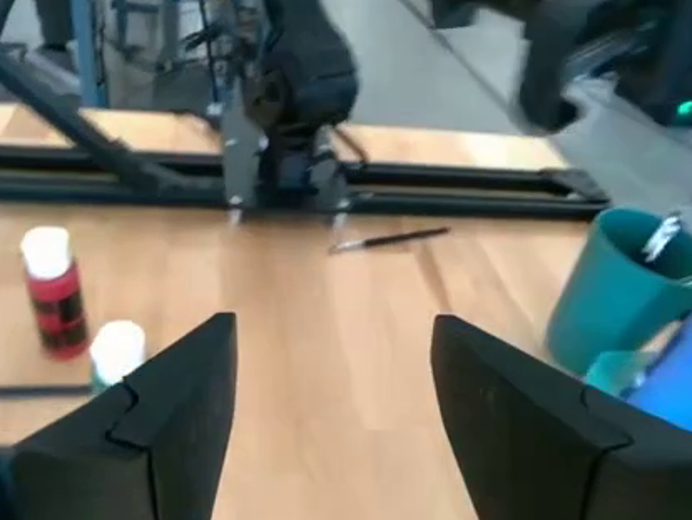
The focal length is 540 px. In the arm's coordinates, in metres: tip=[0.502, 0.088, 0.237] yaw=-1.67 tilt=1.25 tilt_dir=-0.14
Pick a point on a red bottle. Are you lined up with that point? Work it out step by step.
Red bottle: at (52, 275)
Going straight down, the gripper lands: below the picture
Offset right in the picture ≈ -0.144 m
Offset up in the picture ≈ 0.180 m
Picture right, in the arm's axes = (cos(yaw), sin(yaw)) = (cos(-1.67), sin(-1.67)) = (-0.099, -0.995)
Picture up, in the arm's axes = (-sin(yaw), cos(yaw)) = (0.995, -0.099)
Move = offset right · picture right + offset up · picture up = -0.144 · (-0.099, -0.995) + 0.180 · (0.995, -0.099) = (0.193, 0.125) m
Target = tip + move = (0.502, 0.088) + (0.193, 0.125) = (0.695, 0.213) m
Distance to move = √(0.193² + 0.125²) = 0.230 m
Lined up (within 0.02 m)? 0.230 ≥ 0.02, so no
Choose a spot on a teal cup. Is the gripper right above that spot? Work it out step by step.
Teal cup: at (629, 296)
Going straight down, the gripper lands: below the picture
Offset right in the picture ≈ 0.244 m
Offset up in the picture ≈ 0.195 m
Picture right, in the arm's axes = (cos(yaw), sin(yaw)) = (cos(-1.67), sin(-1.67)) = (-0.099, -0.995)
Picture up, in the arm's axes = (-sin(yaw), cos(yaw)) = (0.995, -0.099)
Move = offset right · picture right + offset up · picture up = 0.244 · (-0.099, -0.995) + 0.195 · (0.995, -0.099) = (0.170, -0.262) m
Target = tip + move = (0.502, 0.088) + (0.170, -0.262) = (0.672, -0.174) m
Distance to move = √(0.170² + (-0.262)²) = 0.312 m
Lined up (within 0.02 m)? 0.312 ≥ 0.02, so no
